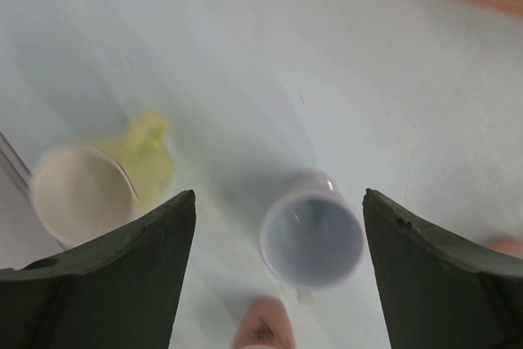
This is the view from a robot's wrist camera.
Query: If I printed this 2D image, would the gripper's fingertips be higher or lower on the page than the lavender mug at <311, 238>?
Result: Higher.
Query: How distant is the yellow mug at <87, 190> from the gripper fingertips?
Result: Approximately 20.1 cm.
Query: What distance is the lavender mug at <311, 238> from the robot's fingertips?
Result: roughly 20.1 cm
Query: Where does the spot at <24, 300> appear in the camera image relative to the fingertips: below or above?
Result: Below.
